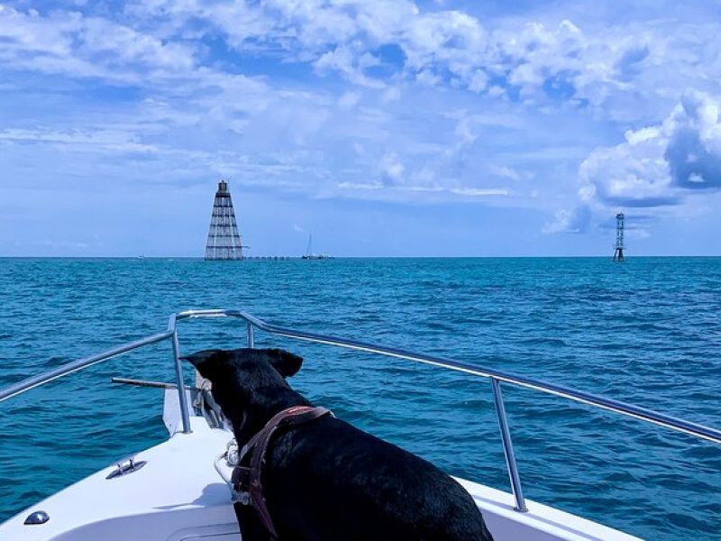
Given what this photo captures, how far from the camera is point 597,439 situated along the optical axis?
8984mm

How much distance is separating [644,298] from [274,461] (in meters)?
38.6

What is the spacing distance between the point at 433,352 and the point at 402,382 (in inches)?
222

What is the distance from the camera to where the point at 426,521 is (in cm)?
222

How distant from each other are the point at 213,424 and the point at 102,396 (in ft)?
25.2

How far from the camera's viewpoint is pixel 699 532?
6.35 meters

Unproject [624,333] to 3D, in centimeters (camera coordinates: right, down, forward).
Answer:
(775, 184, 2159)

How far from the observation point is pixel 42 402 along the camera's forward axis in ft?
32.7

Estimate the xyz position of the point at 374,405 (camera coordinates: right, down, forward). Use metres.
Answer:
(0.19, 1.85, 10.11)

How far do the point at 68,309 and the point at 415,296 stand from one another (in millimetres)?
17820

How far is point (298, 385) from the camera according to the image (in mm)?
11055

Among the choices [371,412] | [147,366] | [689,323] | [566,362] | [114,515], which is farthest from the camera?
[689,323]

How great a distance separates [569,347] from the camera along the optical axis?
60.1 ft

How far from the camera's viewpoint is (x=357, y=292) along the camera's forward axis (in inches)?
1687

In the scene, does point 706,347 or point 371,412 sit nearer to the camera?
point 371,412

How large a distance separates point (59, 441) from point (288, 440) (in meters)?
6.67

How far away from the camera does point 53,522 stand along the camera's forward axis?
121 inches

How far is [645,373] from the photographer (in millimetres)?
14609

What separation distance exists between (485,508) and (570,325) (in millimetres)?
21774

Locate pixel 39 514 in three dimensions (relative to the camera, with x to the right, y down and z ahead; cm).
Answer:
(-137, 104, 313)

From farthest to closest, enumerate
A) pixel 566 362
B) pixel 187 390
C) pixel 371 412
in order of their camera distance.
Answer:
pixel 566 362 → pixel 371 412 → pixel 187 390

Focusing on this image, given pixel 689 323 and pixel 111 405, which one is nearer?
pixel 111 405

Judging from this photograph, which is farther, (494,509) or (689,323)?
(689,323)
